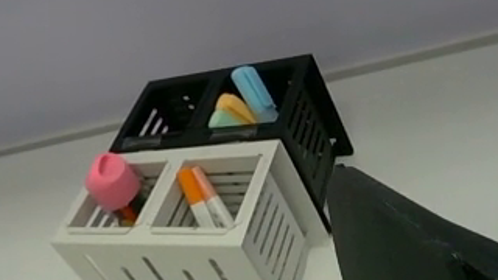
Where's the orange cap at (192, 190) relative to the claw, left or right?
right

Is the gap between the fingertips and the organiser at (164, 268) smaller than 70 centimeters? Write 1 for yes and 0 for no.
1

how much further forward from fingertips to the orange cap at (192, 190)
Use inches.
8 inches

